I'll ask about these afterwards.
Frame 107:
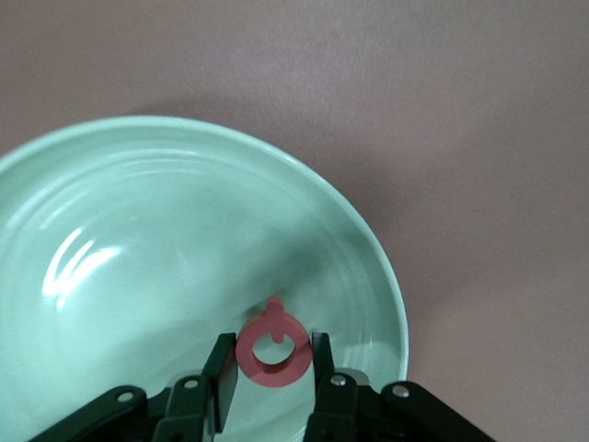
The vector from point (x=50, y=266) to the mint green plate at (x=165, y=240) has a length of 5.3 centimetres.
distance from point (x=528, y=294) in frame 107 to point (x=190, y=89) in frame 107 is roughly 18.0 centimetres
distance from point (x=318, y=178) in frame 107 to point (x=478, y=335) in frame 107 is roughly 11.8 centimetres
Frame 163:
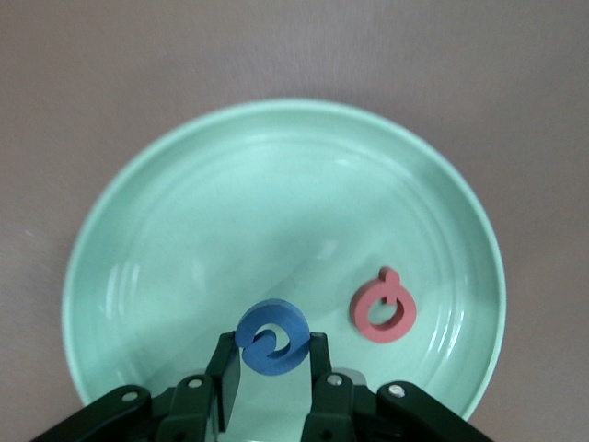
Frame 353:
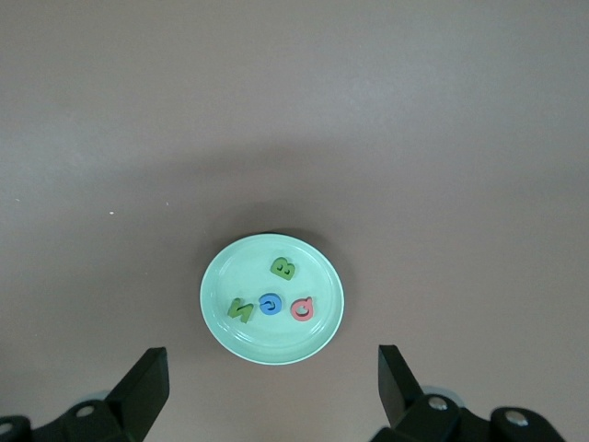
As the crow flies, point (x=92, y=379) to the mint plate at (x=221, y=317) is 25.3 centimetres.
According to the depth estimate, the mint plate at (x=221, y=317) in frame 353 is 51.4 centimetres from the camera.
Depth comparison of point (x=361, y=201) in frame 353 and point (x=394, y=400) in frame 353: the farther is point (x=361, y=201) in frame 353.
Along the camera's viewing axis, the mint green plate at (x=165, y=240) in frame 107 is 15.5 centimetres out.
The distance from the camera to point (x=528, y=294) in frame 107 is 17.0 centimetres.
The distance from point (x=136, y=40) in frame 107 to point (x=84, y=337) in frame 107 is 13.3 centimetres.
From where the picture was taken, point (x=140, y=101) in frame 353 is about 45.2 centimetres away.
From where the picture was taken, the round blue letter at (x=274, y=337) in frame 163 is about 14.9 centimetres away.
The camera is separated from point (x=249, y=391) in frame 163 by 18.5 centimetres.
